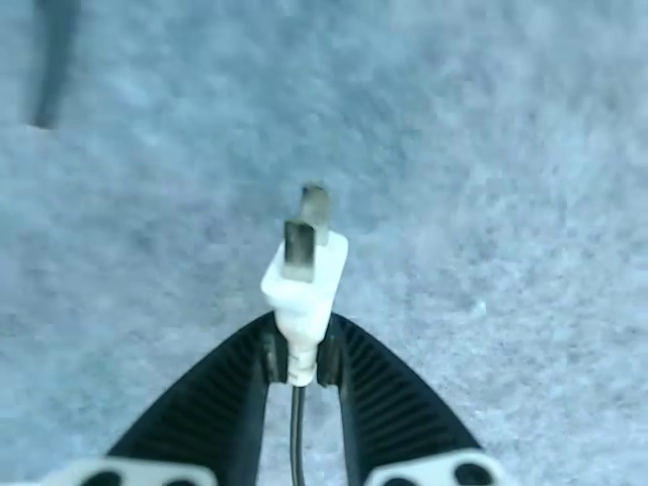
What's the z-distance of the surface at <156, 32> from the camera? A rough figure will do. about 0.10 m
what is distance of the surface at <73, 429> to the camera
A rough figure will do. about 0.17 m
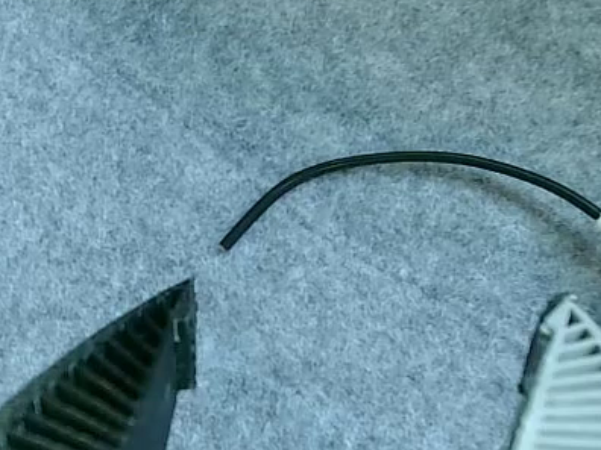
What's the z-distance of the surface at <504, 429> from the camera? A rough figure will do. about 0.21 m
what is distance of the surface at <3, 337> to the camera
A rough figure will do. about 0.24 m
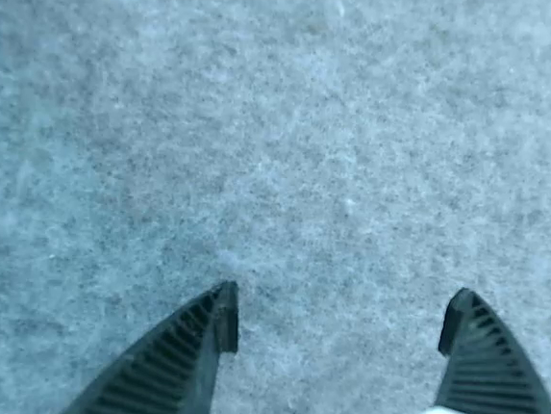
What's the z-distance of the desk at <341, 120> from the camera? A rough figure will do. about 0.15 m
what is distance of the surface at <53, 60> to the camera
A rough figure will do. about 0.13 m
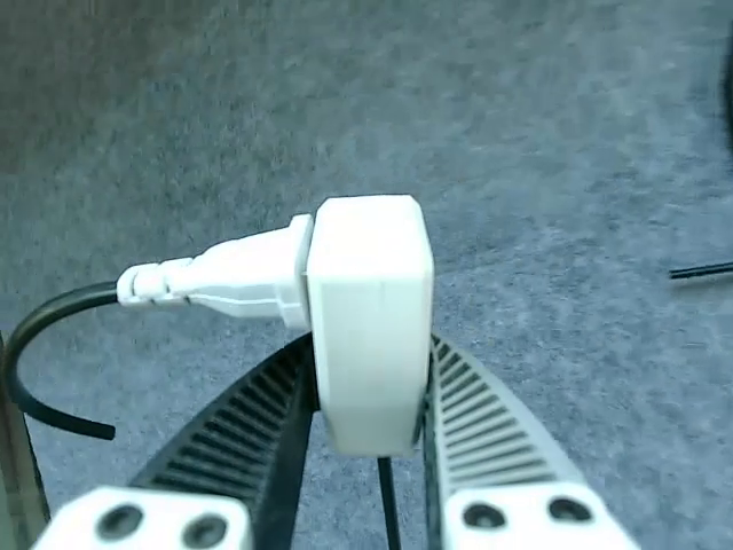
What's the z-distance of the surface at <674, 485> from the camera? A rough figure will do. about 0.21 m
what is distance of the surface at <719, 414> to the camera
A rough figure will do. about 0.20 m
